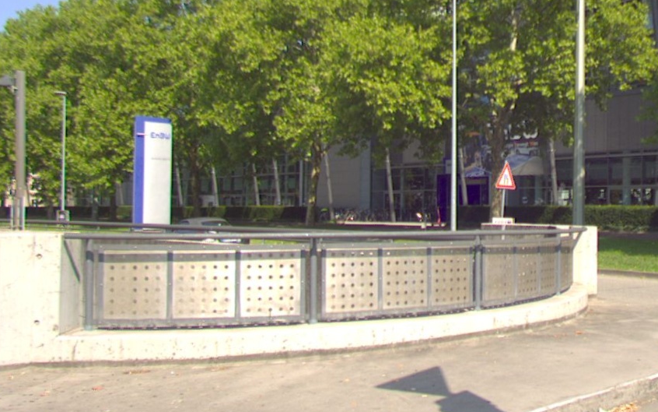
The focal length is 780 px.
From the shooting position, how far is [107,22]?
1885 inches

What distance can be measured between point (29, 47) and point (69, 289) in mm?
61934

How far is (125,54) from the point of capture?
49.9 meters

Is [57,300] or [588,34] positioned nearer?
[57,300]

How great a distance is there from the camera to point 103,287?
670cm

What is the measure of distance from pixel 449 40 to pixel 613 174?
1321 inches

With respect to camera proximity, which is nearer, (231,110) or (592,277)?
(592,277)

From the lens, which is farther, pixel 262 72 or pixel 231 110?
pixel 262 72

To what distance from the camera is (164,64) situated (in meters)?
51.3

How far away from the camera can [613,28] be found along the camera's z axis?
2977 cm

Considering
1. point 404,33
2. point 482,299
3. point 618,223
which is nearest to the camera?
point 482,299

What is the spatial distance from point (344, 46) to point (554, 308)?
20256 millimetres

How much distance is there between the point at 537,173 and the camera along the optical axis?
1853 inches

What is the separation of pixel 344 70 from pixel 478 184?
3242cm

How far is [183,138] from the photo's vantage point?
48343mm

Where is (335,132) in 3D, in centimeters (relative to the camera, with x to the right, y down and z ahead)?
(33, -290, 3200)

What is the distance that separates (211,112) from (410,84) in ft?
49.6

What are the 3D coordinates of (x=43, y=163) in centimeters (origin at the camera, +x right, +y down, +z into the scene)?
(-2072, -313, 6150)

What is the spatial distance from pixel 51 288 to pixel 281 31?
37819mm

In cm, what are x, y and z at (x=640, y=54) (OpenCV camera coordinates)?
(1284, -610, 3046)

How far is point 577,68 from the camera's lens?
93.4 ft

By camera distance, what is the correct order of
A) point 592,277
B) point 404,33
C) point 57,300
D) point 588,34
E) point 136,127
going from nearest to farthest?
point 57,300 < point 592,277 < point 404,33 < point 588,34 < point 136,127

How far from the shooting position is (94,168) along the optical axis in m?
47.3
